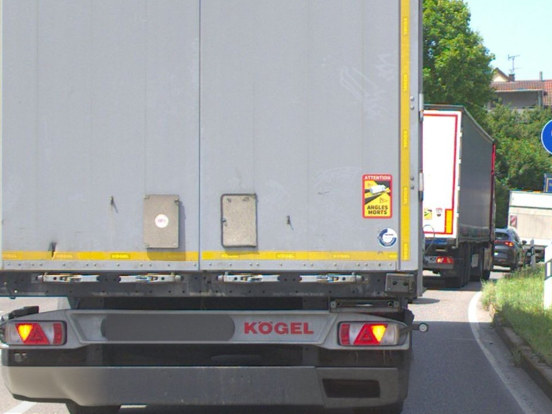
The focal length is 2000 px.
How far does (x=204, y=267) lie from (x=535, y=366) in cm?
871

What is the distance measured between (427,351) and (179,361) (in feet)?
32.5

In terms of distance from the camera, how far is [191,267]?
37.4ft

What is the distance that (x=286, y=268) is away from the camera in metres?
11.5

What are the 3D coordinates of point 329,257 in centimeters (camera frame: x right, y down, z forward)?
(30, 28, 1130)

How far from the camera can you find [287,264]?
11315mm

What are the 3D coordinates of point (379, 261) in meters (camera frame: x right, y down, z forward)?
(0.59, 0.31, 11.32)

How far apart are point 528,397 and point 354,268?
5.18 meters

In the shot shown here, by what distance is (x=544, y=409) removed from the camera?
15.2 meters

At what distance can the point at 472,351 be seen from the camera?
71.2 feet

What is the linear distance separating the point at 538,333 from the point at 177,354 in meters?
10.2

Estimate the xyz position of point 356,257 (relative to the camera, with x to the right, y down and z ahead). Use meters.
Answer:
(0.46, 0.28, 11.29)

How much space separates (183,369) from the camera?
12297mm

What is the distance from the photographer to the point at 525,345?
74.2 ft

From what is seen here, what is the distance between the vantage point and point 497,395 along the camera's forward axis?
16.4 meters

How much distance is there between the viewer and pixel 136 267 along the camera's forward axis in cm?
1140
